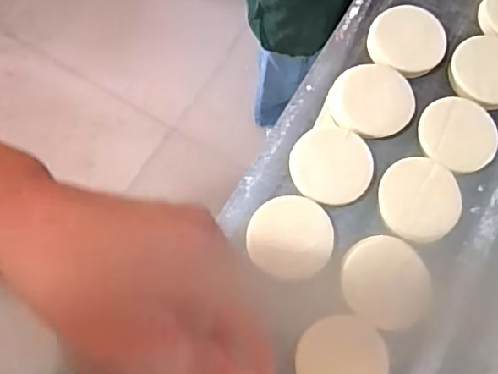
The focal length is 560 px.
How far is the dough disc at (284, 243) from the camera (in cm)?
57.0
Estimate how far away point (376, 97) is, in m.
0.62
